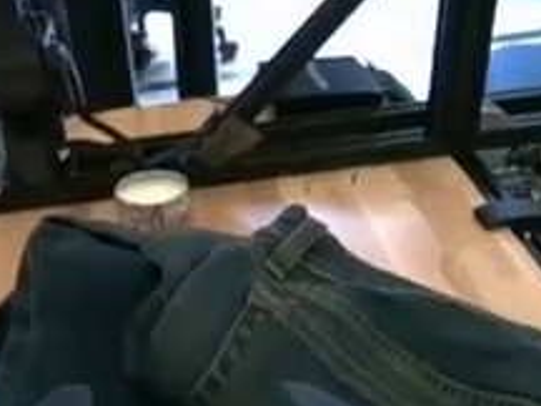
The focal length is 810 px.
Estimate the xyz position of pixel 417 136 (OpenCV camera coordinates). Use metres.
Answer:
(0.124, -0.056, 0.770)

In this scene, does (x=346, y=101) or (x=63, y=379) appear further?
(x=346, y=101)

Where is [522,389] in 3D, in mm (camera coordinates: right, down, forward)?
(103, 79, 363)

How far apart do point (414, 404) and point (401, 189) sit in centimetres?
39.0

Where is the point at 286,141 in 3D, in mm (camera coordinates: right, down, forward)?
(11, -54, 767)

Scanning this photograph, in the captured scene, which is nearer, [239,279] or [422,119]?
[239,279]

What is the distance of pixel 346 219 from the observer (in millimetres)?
688

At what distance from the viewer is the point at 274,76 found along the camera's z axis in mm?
712

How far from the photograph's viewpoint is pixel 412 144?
0.76 meters

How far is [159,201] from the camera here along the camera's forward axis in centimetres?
65.2

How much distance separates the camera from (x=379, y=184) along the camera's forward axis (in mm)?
733

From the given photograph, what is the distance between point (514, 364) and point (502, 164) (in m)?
0.42

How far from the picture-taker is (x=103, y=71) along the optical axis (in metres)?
1.02

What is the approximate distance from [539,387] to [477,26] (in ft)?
1.34

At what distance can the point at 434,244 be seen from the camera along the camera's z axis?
659mm

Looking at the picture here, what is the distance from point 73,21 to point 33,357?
675 millimetres

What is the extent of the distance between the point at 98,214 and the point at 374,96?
0.29m

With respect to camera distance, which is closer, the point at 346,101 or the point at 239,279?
the point at 239,279

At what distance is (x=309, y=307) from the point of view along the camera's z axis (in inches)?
14.46

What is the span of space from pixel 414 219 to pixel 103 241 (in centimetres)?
30.7

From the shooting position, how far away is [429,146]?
76.5 cm
